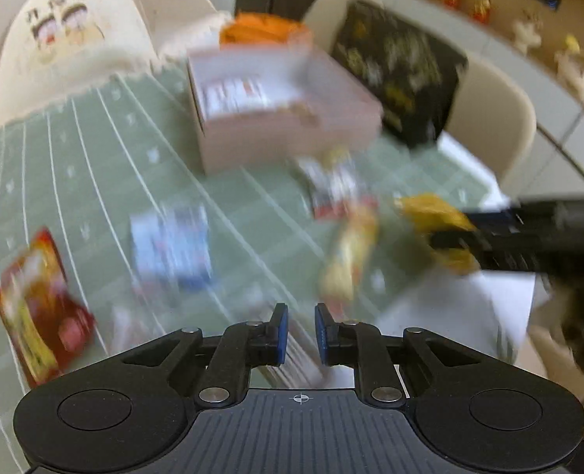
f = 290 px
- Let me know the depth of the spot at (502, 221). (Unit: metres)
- approx. 0.198 m
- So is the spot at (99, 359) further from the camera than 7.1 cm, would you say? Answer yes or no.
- yes
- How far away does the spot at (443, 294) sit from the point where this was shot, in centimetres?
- approx. 24.8 cm
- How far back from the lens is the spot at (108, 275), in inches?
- approx. 8.2 in
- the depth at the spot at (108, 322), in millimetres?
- approx. 187 mm
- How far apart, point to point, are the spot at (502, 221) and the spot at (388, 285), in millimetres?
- approx. 117 mm
